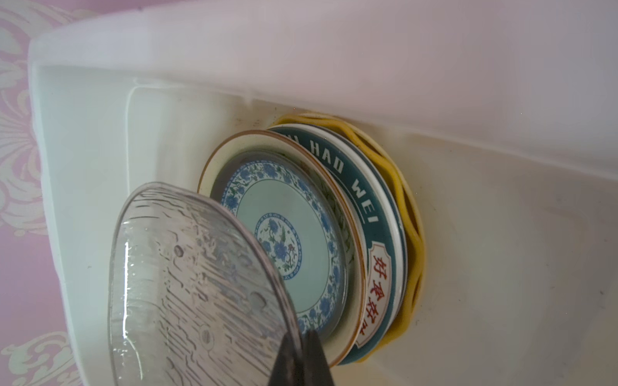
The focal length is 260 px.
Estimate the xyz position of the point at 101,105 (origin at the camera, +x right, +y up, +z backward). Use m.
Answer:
(-0.140, 0.055, -0.171)

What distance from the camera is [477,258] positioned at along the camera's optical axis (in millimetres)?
178

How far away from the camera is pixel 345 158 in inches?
6.63

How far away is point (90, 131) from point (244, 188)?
11.3 centimetres

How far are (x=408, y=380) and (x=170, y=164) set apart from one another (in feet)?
0.861

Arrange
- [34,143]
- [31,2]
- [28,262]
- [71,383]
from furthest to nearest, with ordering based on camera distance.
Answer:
[71,383] > [28,262] > [34,143] > [31,2]

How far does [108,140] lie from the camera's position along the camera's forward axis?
0.184m

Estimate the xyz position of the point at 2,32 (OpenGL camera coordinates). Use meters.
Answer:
(-0.195, 0.095, -0.159)

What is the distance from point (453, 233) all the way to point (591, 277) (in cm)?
6.8

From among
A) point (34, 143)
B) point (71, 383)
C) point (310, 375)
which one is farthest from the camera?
point (71, 383)

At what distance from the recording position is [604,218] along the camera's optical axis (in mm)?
143

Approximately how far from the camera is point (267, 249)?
22.6 centimetres

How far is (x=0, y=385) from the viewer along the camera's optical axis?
0.238m

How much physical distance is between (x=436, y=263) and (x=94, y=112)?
0.259m

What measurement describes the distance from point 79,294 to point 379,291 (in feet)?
0.761

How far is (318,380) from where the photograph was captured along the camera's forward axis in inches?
2.67

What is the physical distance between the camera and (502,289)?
173 millimetres

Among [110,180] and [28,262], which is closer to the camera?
[110,180]

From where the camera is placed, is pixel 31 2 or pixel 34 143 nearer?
pixel 31 2

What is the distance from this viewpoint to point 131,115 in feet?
0.608

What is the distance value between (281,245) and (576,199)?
0.600ft

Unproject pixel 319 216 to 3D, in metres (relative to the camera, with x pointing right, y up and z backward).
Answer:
(0.007, -0.015, -0.180)

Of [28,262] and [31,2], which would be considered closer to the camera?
[31,2]
